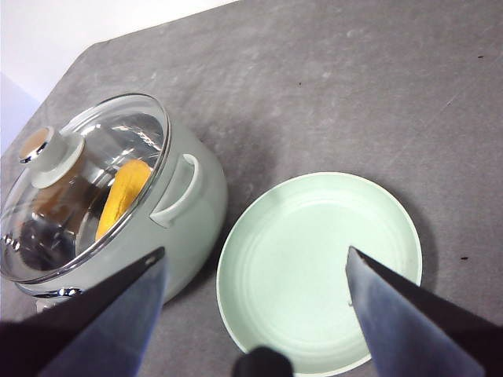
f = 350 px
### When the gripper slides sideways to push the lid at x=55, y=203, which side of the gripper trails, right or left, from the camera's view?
right

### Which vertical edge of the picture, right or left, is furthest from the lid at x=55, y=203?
right

